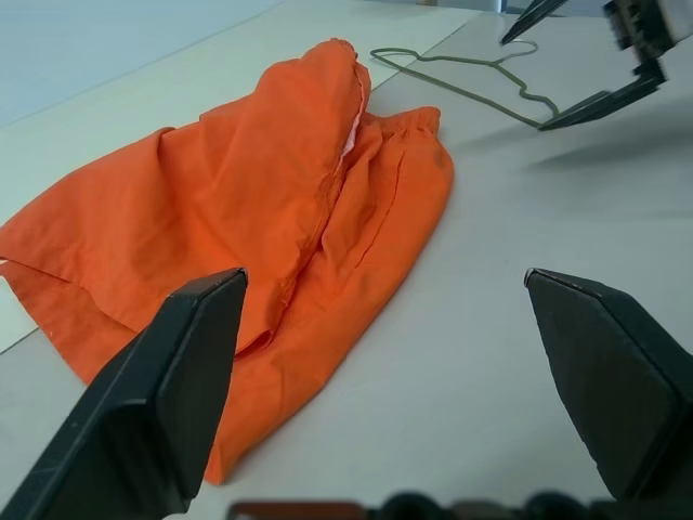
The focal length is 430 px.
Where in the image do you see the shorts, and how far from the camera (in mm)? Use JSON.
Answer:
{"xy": [250, 217], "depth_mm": 313}

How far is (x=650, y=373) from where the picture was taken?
0.206ft

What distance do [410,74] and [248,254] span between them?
1.145 ft

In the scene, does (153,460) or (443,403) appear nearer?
(153,460)

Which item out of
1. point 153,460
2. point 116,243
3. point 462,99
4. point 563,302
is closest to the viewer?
point 153,460

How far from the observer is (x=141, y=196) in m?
0.31

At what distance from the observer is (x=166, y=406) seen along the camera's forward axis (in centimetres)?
6.1

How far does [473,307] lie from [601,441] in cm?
19.2

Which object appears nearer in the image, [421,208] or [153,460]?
[153,460]

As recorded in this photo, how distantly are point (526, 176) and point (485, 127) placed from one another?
8.9 centimetres

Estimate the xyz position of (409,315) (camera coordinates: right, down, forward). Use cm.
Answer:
(4.0, 3.4, 26.7)

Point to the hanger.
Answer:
(466, 81)

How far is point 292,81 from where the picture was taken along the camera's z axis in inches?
13.89

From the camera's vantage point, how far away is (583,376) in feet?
0.27

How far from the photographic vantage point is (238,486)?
0.671 feet

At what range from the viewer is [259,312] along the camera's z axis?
252 mm

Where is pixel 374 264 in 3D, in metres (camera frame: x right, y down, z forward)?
(0.019, 0.002, 0.282)

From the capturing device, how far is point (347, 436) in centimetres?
21.6

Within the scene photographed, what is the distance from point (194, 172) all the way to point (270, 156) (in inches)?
2.41
